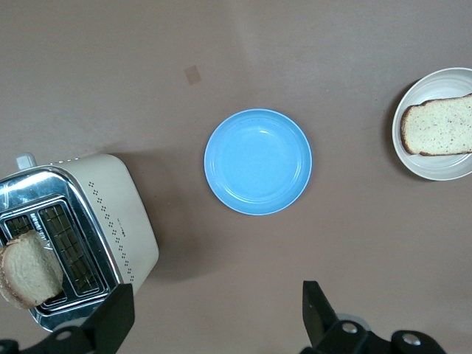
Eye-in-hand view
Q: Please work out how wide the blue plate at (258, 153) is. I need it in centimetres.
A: Close to 19.9 centimetres.
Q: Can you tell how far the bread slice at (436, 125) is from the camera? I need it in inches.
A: About 20.1 inches from the camera.
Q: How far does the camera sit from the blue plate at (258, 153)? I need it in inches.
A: Close to 21.3 inches.
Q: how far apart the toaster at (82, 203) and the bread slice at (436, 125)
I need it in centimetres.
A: About 59.7 centimetres, straight-line.
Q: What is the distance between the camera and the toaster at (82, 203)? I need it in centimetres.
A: Somewhere near 38.9 centimetres.
